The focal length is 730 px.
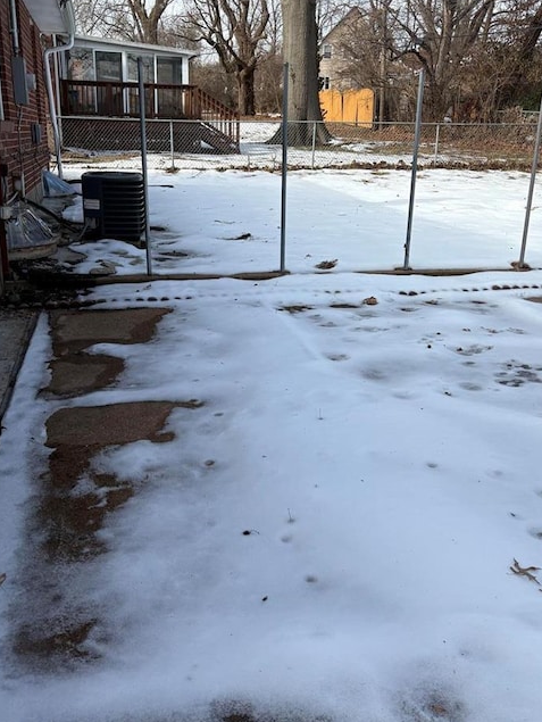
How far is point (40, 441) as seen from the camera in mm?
3472

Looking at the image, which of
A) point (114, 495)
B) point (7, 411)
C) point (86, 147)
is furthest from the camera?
point (86, 147)

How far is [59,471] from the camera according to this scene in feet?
10.5

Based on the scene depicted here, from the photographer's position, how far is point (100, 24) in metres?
42.4

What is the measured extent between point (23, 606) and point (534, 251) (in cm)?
737

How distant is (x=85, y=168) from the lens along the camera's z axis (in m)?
17.5

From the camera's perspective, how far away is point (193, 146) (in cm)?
2313

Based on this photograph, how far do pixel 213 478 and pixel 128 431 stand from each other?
649mm

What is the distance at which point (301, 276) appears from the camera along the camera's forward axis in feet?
22.5

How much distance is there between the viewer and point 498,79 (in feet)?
91.1

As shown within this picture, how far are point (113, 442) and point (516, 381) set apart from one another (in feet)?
7.65

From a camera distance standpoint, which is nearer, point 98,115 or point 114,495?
point 114,495

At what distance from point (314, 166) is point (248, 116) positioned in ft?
66.3

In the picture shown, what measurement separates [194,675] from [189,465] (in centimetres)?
129

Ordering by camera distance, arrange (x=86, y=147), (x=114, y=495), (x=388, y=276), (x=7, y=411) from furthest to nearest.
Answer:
1. (x=86, y=147)
2. (x=388, y=276)
3. (x=7, y=411)
4. (x=114, y=495)

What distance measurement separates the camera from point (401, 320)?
556 cm

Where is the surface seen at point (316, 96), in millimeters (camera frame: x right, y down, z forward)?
(1547, -9021, 24981)

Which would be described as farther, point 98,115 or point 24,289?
point 98,115

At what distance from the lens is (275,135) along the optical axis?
26.5m

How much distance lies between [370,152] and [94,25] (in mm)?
25815

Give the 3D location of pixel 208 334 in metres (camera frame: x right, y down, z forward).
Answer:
(-0.44, -0.18, 5.14)

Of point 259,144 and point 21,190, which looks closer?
point 21,190

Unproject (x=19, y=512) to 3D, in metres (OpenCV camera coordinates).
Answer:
(-0.99, 0.59, 2.87)
